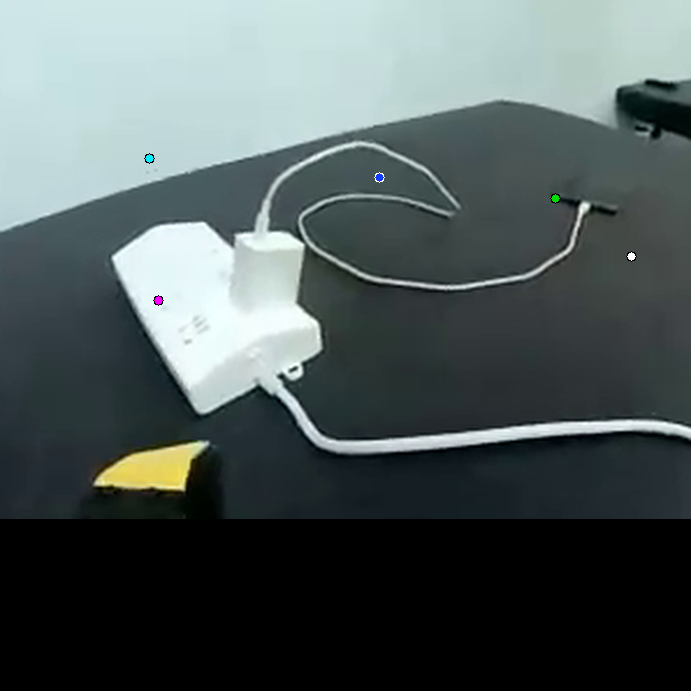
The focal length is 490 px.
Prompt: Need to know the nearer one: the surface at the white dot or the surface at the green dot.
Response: surface at the white dot

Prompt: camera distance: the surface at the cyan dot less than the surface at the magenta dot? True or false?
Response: false

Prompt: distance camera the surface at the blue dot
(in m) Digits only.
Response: 0.620

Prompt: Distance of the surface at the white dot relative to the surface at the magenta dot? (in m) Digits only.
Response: 0.432

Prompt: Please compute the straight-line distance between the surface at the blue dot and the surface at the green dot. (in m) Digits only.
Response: 0.223

